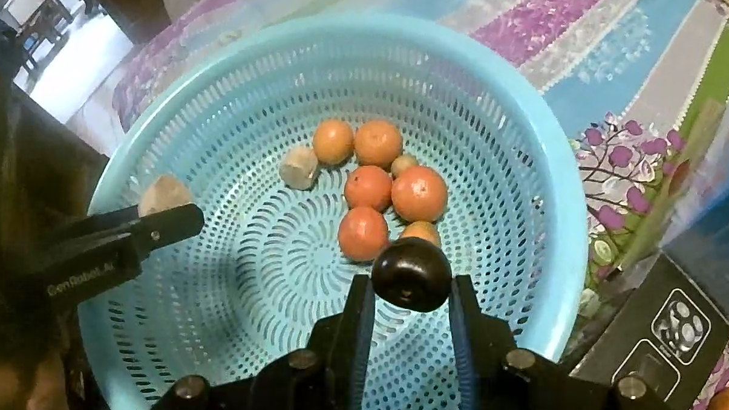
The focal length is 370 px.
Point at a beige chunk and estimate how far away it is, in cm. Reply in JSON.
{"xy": [299, 168], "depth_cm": 30.9}
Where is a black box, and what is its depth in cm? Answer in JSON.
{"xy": [654, 342], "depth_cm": 14.7}
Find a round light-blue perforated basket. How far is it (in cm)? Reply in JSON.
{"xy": [509, 106], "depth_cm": 22.4}
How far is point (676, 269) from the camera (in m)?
0.161
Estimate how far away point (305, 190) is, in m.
0.330
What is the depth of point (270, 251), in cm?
30.5
